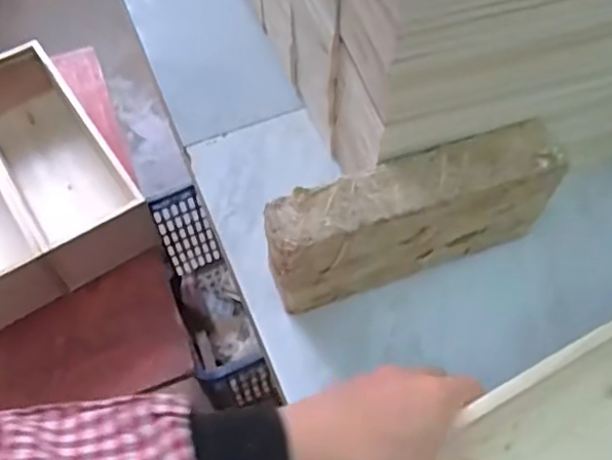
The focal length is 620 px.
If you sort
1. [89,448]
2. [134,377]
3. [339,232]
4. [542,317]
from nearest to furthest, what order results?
[89,448] → [339,232] → [542,317] → [134,377]

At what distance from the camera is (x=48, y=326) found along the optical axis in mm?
736

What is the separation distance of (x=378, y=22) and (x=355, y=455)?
0.232 meters

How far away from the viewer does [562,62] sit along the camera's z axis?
1.364 feet

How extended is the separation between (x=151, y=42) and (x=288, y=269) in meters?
0.355

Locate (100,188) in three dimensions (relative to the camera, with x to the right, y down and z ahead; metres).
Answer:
(-0.289, -0.058, 0.869)

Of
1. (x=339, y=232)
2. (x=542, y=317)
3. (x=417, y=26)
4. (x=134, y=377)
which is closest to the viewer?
(x=417, y=26)

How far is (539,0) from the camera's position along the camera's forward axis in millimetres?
364

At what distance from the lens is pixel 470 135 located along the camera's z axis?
0.429 m

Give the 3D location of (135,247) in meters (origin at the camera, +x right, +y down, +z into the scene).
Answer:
(-0.208, 0.022, 0.753)

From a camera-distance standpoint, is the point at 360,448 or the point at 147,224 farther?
the point at 147,224

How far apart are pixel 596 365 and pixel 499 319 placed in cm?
7.2

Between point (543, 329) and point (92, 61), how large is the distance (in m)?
0.793

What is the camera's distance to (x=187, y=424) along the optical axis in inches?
10.82

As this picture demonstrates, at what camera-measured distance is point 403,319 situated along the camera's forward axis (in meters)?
0.472

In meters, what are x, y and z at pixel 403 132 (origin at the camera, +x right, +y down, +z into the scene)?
(0.063, -0.063, 0.404)

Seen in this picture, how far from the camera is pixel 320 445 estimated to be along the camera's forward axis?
277mm

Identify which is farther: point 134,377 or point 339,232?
point 134,377

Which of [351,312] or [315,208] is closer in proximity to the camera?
[315,208]

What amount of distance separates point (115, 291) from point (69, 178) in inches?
8.34

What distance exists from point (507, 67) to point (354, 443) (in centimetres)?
25.7

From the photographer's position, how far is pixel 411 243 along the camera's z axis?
0.432 metres

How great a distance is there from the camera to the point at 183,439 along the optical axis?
0.882 feet
